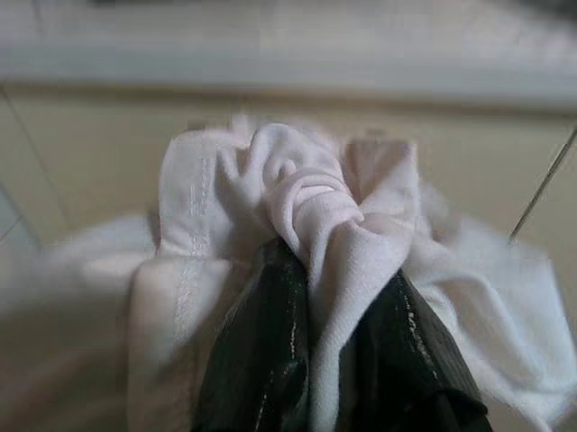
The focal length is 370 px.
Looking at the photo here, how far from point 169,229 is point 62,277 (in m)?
0.032

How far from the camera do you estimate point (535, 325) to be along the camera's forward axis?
100mm

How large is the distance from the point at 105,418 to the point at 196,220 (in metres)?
0.052

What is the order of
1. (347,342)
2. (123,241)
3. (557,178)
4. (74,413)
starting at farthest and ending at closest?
(557,178), (123,241), (74,413), (347,342)

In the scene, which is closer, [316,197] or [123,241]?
[316,197]

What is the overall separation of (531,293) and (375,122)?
25.5cm

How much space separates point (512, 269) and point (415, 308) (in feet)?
0.227

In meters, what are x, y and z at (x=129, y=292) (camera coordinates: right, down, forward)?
(-0.041, 0.020, 0.094)

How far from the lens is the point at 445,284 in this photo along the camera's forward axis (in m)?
0.100

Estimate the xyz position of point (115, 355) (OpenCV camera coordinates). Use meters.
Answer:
(-0.043, 0.034, 0.089)

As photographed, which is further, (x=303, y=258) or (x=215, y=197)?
(x=215, y=197)

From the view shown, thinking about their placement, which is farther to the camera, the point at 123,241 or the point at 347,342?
the point at 123,241

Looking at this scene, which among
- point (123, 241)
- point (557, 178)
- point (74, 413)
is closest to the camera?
point (74, 413)

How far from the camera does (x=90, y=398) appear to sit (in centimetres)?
8.6

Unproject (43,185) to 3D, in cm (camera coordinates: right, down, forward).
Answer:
(-28.9, -3.4, 42.6)

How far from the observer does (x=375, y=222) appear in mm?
76

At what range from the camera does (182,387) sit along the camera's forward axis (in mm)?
75

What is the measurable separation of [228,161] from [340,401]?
67 millimetres

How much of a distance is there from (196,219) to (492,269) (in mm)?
90

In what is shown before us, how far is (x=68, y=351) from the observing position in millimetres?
92

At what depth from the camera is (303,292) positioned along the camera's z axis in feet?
0.222

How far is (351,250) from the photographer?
0.066m

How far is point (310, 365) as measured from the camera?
6.2 centimetres
